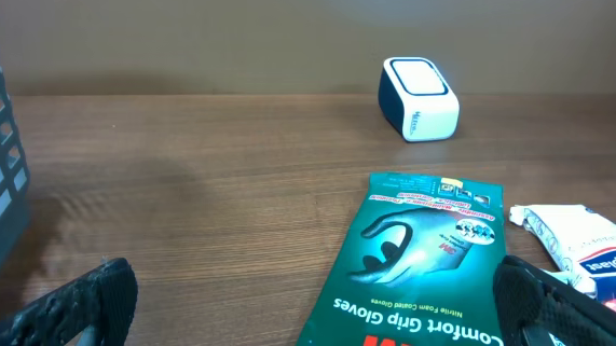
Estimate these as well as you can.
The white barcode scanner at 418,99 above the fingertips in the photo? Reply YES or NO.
YES

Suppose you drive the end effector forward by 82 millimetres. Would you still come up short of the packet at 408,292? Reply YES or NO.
YES

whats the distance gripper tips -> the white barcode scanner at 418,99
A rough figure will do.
421 millimetres

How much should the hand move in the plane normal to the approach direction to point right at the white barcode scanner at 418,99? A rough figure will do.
right 136 millimetres, down 73 millimetres

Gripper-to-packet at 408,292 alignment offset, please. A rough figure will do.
right 67 millimetres, down 134 millimetres

